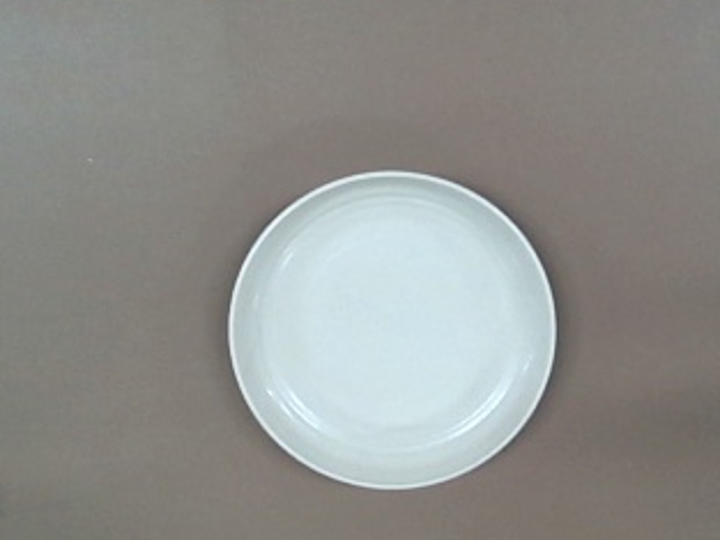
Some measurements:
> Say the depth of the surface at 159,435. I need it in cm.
58.6 cm
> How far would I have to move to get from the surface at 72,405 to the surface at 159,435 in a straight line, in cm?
5.9 cm
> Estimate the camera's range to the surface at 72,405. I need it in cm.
58.7 cm
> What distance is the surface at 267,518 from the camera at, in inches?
23.3 in
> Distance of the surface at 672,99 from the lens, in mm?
530 mm
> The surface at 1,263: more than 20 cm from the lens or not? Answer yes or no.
Yes
